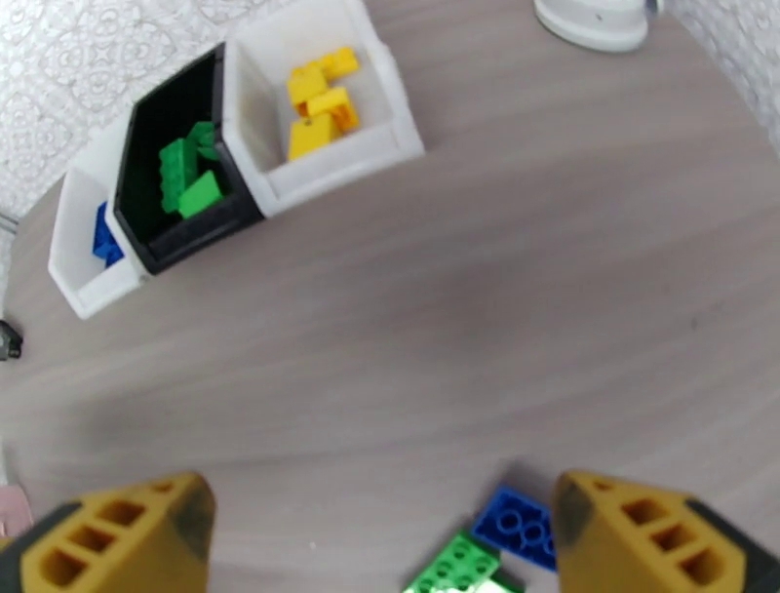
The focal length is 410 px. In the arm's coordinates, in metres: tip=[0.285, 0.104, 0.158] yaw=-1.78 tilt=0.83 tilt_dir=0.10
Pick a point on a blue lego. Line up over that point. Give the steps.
Blue lego: pixel (517, 526)
Spot straight below the gripper: (467, 453)
Gap right in the picture ≈ 0.030 m
Gap up in the picture ≈ -0.042 m
Picture right, in the arm's axes = (cos(yaw), sin(yaw)) = (cos(-1.78), sin(-1.78)) = (-0.208, -0.978)
Picture up, in the arm's axes = (-sin(yaw), cos(yaw)) = (0.978, -0.208)
Move = gap right × picture right + gap up × picture up = 0.030 × (-0.208, -0.978) + (-0.042) × (0.978, -0.208) = (-0.047, -0.021) m
Goal = tip + move = (0.285, 0.104) + (-0.047, -0.021) = (0.238, 0.083) m
Distance to move = √((-0.047)² + (-0.021)²) = 0.051 m
Lined up already (within 0.02 m)? 0.051 ≥ 0.02, so no
